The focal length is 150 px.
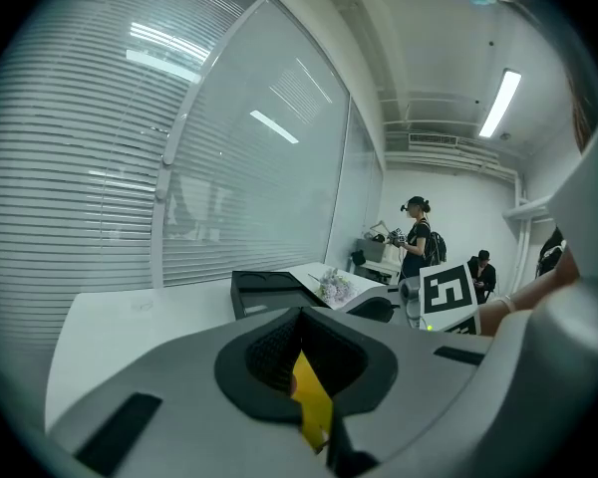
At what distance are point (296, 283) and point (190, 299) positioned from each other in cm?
31.4

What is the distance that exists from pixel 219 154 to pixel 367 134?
6.162ft

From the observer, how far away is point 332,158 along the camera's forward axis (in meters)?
0.985

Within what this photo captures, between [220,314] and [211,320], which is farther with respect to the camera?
[220,314]

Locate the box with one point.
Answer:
(313, 404)

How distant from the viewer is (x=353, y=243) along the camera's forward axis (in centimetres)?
174.6

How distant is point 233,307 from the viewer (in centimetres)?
37.0

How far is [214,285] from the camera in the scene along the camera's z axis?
0.461 meters

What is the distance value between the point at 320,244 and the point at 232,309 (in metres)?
0.814

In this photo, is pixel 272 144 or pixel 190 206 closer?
pixel 190 206

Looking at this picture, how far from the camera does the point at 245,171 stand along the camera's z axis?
0.522 m

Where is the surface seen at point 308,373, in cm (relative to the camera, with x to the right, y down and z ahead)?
(1.8, 24.0, 21.4)

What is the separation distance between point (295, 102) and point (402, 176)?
9.656 feet

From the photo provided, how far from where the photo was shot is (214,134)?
15.48 inches

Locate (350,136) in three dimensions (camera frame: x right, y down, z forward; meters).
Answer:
(0.464, -0.916, 1.162)

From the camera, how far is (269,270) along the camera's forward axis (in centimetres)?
73.6

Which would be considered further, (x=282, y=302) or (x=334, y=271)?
(x=334, y=271)

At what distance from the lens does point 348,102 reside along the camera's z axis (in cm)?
102.8
